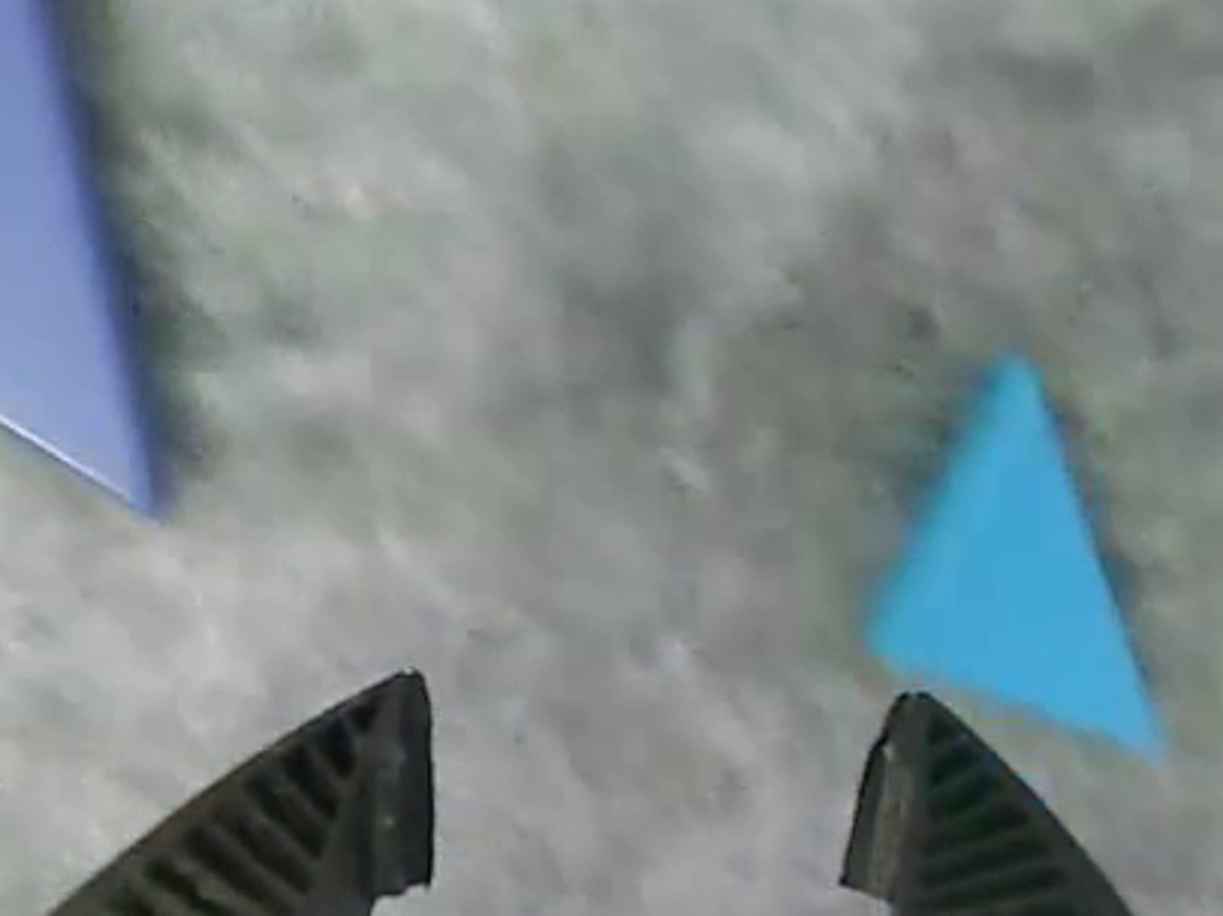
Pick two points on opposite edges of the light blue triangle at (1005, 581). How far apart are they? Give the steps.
Real size ≈ 2.5 cm
Opposite edges: (868, 628), (1102, 548)
Size in pixels = √((1102 − 868)² + (628 − 548)²) = 247 px
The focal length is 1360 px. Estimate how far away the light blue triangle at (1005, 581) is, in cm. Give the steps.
Depth = focal length × real size / size in pixels = 1360 × 2.5 / 247 = 13.8 cm
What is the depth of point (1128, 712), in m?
0.146
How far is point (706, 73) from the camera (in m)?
0.135
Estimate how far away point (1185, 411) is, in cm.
14.5
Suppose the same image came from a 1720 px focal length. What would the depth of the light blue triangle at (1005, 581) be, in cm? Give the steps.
Depth = focal length × real size / size in pixels = 1720 × 2.5 / 247 = 17.4 cm
